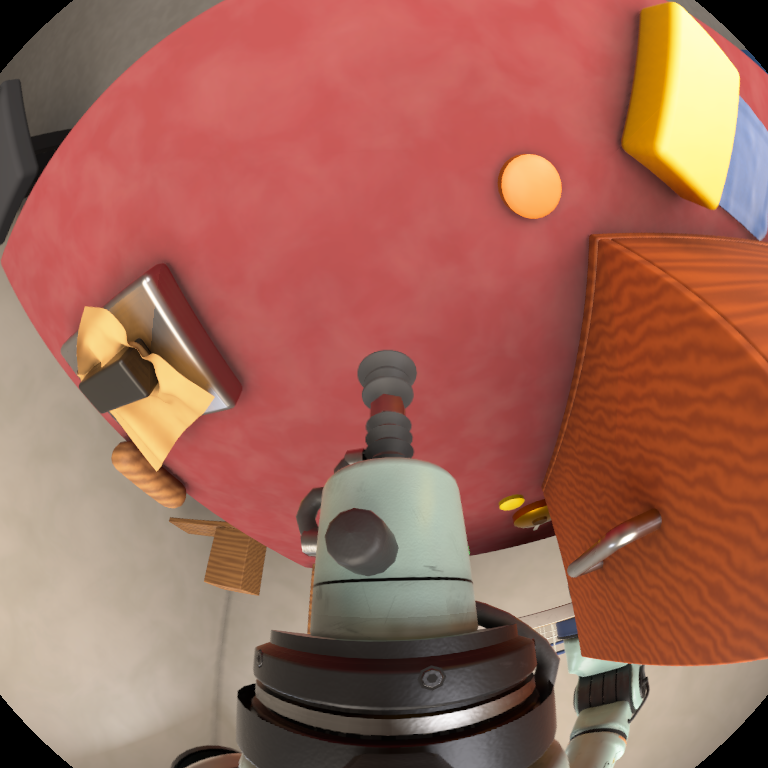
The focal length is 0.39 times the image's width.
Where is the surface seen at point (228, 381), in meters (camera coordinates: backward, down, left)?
(-0.234, -0.002, 0.135)

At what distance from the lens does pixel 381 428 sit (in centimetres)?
9.4

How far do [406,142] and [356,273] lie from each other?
9.4cm

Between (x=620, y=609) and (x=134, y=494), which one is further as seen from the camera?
(x=134, y=494)

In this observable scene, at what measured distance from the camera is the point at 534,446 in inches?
13.14

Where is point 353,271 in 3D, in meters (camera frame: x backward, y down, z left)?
(-0.192, -0.076, 0.021)

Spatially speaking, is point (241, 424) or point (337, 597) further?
point (241, 424)

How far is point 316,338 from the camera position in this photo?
228mm

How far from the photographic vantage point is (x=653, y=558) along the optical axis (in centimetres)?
12.2

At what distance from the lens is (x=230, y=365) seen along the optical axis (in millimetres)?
244

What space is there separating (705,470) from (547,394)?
0.627 ft

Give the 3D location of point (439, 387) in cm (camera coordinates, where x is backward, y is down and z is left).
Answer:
(-26.5, 0.3, -5.0)

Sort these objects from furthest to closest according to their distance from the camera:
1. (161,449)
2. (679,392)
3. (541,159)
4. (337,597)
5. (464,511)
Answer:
(464,511)
(161,449)
(541,159)
(679,392)
(337,597)

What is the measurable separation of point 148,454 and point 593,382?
453 millimetres

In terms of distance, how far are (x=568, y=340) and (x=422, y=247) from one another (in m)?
0.156

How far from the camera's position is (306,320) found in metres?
0.217

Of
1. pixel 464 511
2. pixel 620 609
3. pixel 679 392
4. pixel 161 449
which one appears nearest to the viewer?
pixel 679 392

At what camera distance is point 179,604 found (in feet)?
3.784

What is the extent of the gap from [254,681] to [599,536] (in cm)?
219.3

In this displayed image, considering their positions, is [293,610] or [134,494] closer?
[134,494]

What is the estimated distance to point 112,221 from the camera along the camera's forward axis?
141mm

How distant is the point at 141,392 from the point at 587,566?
1.248 ft

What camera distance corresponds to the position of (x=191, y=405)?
20.5 cm
